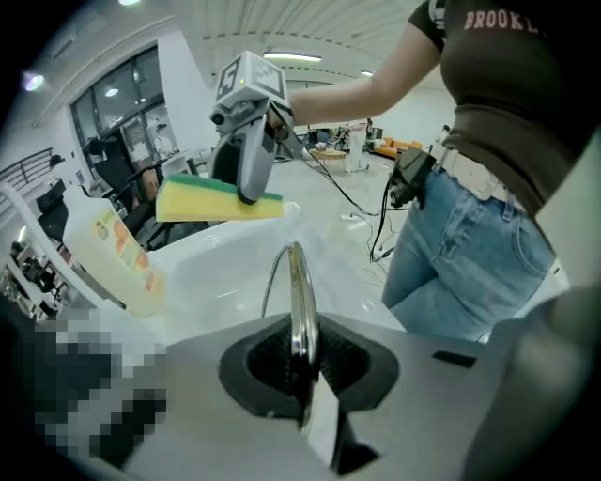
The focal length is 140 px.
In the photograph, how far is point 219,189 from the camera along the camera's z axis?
0.371 ft

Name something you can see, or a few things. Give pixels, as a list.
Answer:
- glass pot lid (295,309)

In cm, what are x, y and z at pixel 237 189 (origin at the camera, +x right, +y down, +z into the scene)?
(-6.5, -5.1, 12.8)

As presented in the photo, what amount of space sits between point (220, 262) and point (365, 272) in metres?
1.185

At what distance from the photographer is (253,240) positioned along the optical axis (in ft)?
1.164

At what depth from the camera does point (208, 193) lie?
105 millimetres

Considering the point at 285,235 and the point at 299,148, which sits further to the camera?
the point at 285,235

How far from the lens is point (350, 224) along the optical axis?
1.630m

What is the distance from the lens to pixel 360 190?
7.252 feet

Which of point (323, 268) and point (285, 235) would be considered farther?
point (285, 235)

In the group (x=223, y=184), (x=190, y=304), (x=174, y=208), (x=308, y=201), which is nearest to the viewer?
(x=174, y=208)

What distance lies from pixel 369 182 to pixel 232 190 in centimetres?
282.9

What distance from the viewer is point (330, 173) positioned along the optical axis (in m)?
2.795

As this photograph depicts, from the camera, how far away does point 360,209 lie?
1824 mm

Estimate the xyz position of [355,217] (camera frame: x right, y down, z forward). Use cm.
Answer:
(66.0, -28.5, 169.8)

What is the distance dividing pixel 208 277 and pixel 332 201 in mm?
1938

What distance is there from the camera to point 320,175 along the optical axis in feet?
9.060

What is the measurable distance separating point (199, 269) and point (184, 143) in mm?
3798
